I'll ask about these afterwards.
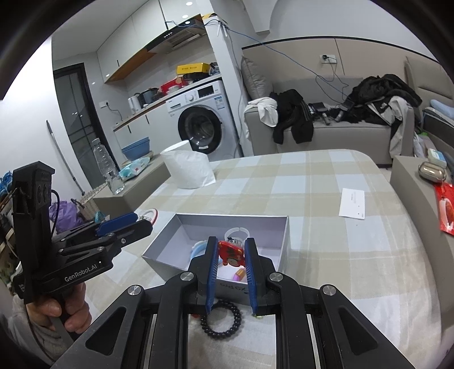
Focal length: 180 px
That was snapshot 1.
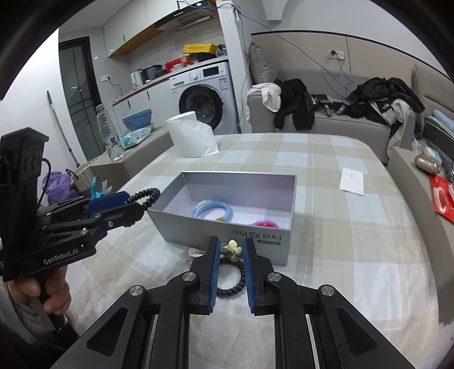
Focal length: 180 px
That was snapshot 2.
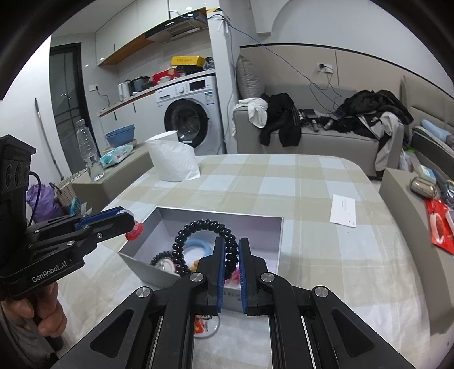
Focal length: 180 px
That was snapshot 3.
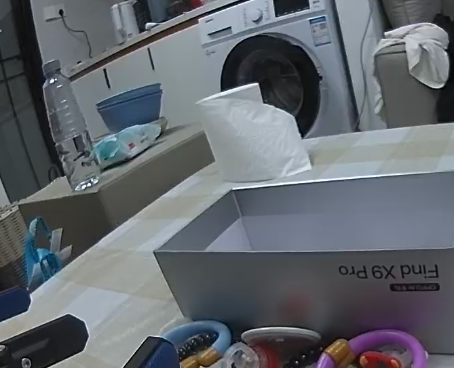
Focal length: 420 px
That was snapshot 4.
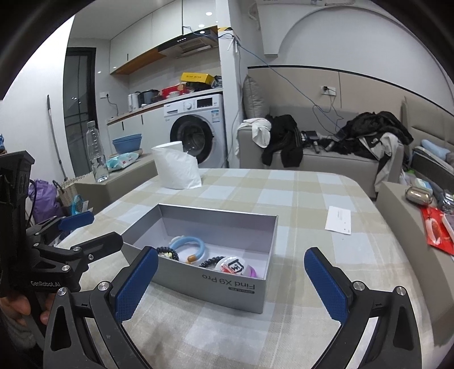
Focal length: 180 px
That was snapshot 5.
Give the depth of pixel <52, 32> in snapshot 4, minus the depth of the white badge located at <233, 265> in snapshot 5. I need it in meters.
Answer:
2.189 m
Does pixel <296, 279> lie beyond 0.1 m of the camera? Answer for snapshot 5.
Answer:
yes
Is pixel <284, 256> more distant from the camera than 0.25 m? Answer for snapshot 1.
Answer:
no
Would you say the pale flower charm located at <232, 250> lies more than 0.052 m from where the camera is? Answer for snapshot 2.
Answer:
yes
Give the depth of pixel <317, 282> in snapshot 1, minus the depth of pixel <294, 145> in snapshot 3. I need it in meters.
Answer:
-0.912 m
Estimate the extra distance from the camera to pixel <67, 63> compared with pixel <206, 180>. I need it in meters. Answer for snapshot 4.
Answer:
1.836 m
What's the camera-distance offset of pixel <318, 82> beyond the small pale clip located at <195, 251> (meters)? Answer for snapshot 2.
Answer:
1.000 m
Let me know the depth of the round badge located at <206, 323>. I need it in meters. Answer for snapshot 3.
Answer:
0.152 m
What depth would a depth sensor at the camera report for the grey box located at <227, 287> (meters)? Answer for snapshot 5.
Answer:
0.139 m
